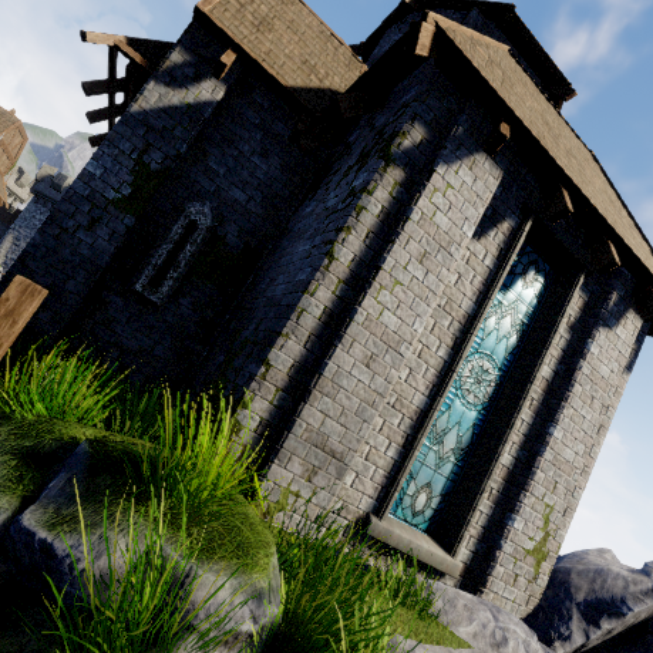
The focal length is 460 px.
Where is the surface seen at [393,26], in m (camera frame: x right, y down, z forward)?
(1.81, -8.15, 12.77)

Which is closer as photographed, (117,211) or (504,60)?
(117,211)

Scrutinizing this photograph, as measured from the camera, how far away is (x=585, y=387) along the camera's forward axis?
722 centimetres

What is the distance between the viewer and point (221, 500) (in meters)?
3.61

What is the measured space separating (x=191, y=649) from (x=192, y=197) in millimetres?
6691

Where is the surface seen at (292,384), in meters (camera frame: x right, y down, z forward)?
(-0.40, 0.69, 5.26)

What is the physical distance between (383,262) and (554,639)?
615 cm

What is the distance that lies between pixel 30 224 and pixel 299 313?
172 ft

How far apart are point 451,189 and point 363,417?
3.14m

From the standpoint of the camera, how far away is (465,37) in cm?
648

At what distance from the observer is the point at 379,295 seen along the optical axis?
5.54m

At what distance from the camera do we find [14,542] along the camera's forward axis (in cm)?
285

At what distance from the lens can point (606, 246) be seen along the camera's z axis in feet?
22.8

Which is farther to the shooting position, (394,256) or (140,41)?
(140,41)

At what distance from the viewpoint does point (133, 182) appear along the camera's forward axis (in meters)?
7.08

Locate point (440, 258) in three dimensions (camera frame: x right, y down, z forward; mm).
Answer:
(1462, -867, 5942)

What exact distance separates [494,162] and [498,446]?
398 centimetres

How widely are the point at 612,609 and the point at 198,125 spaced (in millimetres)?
10042

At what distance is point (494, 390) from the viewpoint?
6914 millimetres

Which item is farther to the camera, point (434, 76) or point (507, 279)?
point (507, 279)

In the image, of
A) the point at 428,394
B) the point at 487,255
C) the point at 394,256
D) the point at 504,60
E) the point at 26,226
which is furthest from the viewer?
the point at 26,226

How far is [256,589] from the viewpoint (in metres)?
2.84

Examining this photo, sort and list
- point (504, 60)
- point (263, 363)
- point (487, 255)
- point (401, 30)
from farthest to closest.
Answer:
1. point (401, 30)
2. point (504, 60)
3. point (487, 255)
4. point (263, 363)
